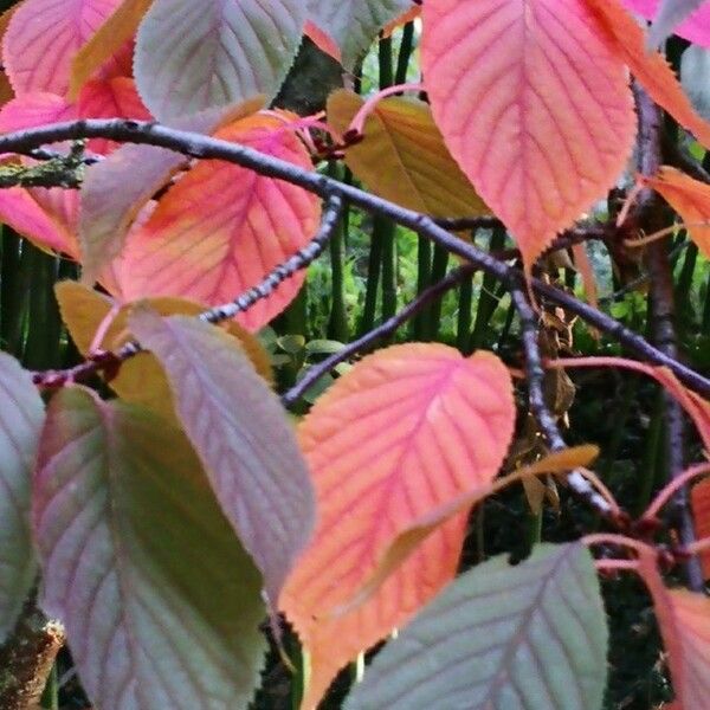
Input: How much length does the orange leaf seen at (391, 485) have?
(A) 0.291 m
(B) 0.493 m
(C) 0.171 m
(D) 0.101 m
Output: (D) 0.101 m
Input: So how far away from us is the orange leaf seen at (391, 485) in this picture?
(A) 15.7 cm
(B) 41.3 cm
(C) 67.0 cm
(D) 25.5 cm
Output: (B) 41.3 cm
